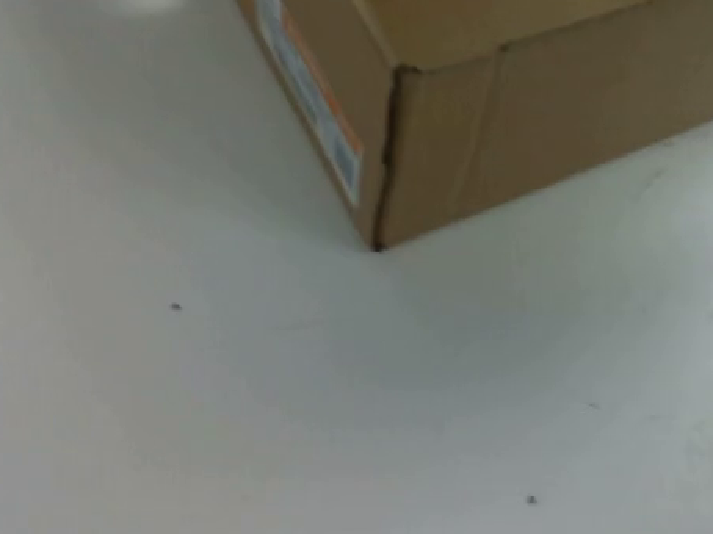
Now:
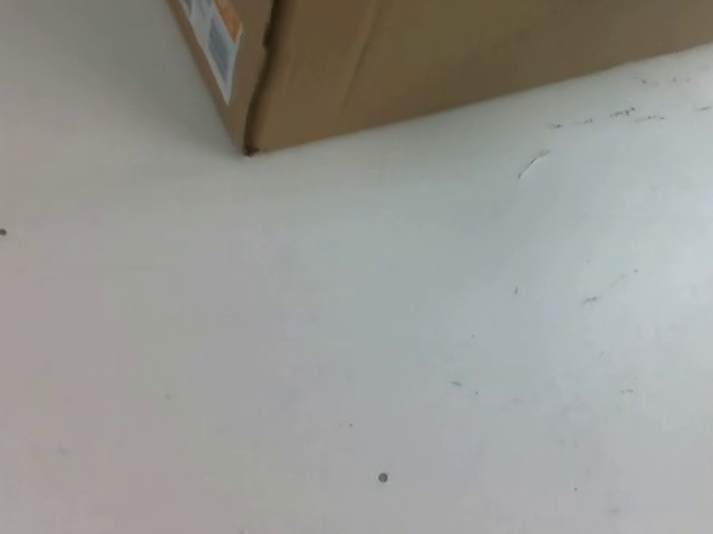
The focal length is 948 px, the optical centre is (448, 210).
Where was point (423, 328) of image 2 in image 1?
[559, 356]
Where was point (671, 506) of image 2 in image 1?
out of view
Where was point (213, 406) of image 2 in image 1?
[374, 446]
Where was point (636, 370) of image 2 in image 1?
out of view
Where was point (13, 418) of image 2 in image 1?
[202, 472]
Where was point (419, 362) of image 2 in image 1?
[558, 389]
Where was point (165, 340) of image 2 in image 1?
[324, 389]
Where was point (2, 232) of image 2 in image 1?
[176, 307]
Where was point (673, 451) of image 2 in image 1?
out of view
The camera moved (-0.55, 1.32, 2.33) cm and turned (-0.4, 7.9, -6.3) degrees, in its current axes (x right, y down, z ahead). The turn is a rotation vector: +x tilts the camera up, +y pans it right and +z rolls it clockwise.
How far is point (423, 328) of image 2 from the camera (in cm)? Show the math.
In image 1: (559, 356)
Lens distortion: small
Corrected for the turn = (559, 356) rotated by (0.4, -7.9, 6.3) degrees = (412, 353)
Parallax in y = 353 - 328 = 25 px
Pixels from centre = 353 - 210 = 143 px
Depth = (focal length * move down - pixels from centre * move ahead) / parallax = (948 * 1.32 - 143 * 2.33) / 25 = (1251.36 - 333.19) / 25 = 918.17 / 25 = 36.7 cm
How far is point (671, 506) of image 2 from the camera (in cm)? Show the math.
In image 1: out of view, so can't triangulate
Estimated depth ~ 37.3 cm
